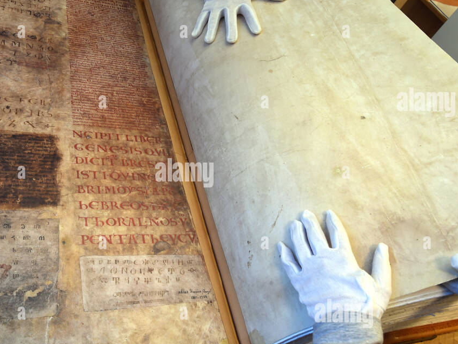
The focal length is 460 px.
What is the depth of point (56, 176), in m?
0.850
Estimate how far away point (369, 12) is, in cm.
98.9
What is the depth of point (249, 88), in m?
0.935
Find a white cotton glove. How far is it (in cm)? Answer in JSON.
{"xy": [333, 269], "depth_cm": 69.9}
